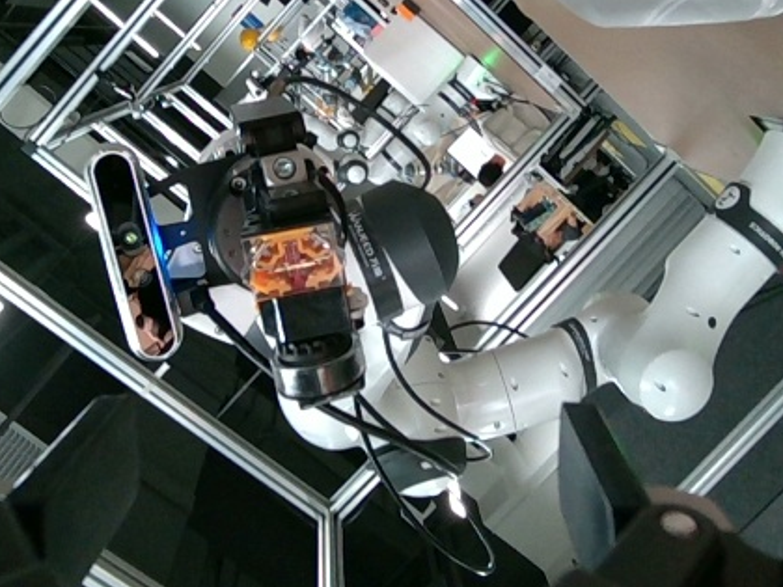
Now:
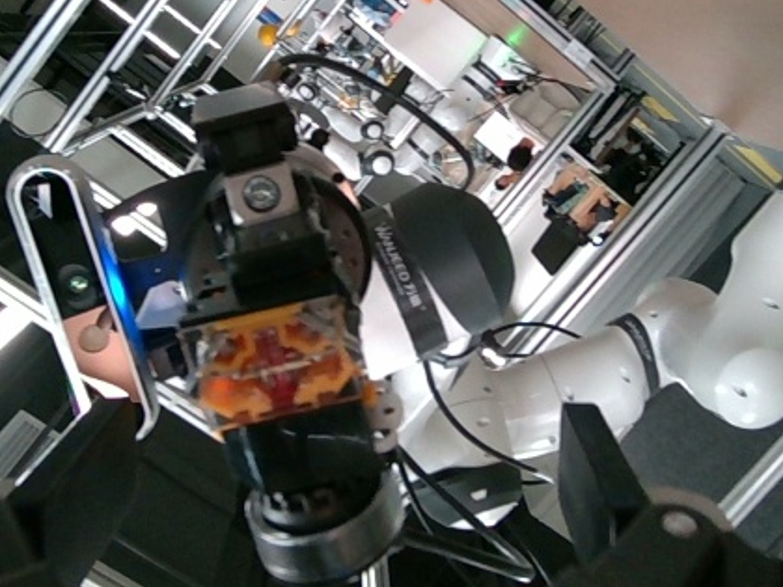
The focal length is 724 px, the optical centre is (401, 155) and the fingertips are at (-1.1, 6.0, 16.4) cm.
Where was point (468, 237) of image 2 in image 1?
[424, 226]
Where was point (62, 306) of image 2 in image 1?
[119, 253]
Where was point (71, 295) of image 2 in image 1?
[125, 246]
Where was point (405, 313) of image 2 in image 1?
[370, 283]
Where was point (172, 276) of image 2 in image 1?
[196, 237]
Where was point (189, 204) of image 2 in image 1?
[212, 184]
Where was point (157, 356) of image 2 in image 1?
[182, 297]
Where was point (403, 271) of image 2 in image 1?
[369, 247]
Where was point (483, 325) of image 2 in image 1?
[433, 297]
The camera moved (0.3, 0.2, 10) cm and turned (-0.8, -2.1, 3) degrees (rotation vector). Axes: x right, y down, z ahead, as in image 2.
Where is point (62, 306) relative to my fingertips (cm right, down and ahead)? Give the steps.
Match in image 1: (119, 253)
Lens distortion: small
With the camera's turn undone = (119, 253) rotated by (0.8, 2.1, -3) degrees = (155, 255)
Parallax in x = 155 - 62 = 93 px
Pixels from centre = 155 - 401 = -246 px
Depth = (focal length × move right - pixels from centre × move ahead) / parallax = (724 × 0.3 - (-246) × 10) / 93 = (217.2 - (-2460)) / 93 = 2677.2 / 93 = 28.8 cm
Right of the camera = (x - centre x) × depth / focal length = (62 - 401) × 28.8 / 724 = -13.5 cm
Down from the camera = (y - centre y) × depth / focal length = (306 - 155) × 28.8 / 724 = 6.0 cm
From the fingertips = (right, down, depth) - fingertips = (-13.5, 6.0, 28.8) - (-1.1, 6.0, 16.4) = (-12.4, 0.0, 12.4) cm
Between the fingers? no
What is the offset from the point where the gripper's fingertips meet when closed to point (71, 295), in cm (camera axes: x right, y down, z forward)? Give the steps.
Match in image 1: (125, 246)
Lens distortion: small
With the camera's turn undone = (125, 246) rotated by (0.8, 2.1, -3) degrees = (160, 248)
Parallax in x = 160 - 71 = 89 px
Pixels from centre = 160 - 401 = -241 px
Depth = (focal length × move right - pixels from centre × move ahead) / parallax = (724 × 0.3 - (-241) × 10) / 89 = (217.2 - (-2410)) / 89 = 2627.2 / 89 = 29.5 cm
Right of the camera = (x - centre x) × depth / focal length = (71 - 401) × 29.5 / 724 = -13.4 cm
Down from the camera = (y - centre y) × depth / focal length = (295 - 155) × 29.5 / 724 = 5.7 cm
From the fingertips = (right, down, depth) - fingertips = (-13.4, 5.7, 29.5) - (-1.1, 6.0, 16.4) = (-12.3, -0.3, 13.1) cm
Between the fingers? no
